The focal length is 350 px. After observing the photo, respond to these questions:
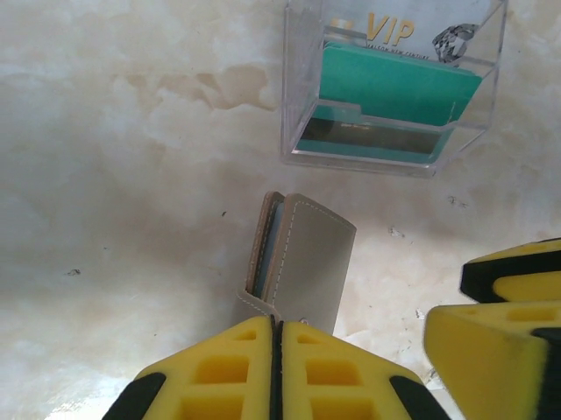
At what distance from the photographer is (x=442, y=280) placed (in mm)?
221

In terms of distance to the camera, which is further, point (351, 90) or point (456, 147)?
point (456, 147)

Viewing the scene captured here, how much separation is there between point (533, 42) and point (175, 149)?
0.28 m

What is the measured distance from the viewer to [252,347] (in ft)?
0.24

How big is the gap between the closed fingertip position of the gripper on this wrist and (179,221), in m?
0.10

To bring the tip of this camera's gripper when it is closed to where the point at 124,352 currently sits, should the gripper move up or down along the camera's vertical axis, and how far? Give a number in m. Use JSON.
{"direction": "down", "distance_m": 0.034}

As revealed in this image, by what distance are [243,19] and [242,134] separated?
6.8 centimetres

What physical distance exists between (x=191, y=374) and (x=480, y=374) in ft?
0.22

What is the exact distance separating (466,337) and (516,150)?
21.7 centimetres

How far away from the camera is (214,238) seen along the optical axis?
18.4 centimetres

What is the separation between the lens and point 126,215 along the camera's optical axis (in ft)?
0.57

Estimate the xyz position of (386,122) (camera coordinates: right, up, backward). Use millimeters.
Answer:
(61, 49, -187)

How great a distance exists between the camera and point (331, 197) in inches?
8.05

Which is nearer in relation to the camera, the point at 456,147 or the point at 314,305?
the point at 314,305

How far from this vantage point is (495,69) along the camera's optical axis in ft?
0.79

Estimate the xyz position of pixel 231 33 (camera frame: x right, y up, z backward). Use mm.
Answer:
(-24, 102, -195)

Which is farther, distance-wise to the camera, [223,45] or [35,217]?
[223,45]

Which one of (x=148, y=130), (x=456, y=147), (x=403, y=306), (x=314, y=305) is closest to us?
(x=314, y=305)

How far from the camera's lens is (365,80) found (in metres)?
0.17

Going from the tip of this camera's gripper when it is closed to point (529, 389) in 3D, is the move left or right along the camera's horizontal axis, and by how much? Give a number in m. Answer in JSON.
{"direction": "right", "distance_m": 0.052}

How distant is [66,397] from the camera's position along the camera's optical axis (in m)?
0.16

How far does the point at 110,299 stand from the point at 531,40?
13.32 inches

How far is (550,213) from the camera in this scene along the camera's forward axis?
25.1 centimetres

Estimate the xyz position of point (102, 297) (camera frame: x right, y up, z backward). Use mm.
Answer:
(-84, -41, -167)

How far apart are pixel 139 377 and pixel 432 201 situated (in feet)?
0.68

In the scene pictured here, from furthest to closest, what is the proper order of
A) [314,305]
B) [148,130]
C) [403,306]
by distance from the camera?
[403,306], [148,130], [314,305]

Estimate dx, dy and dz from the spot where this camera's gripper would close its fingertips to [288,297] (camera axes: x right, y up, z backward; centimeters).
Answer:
(0.5, 0.0, -4.6)
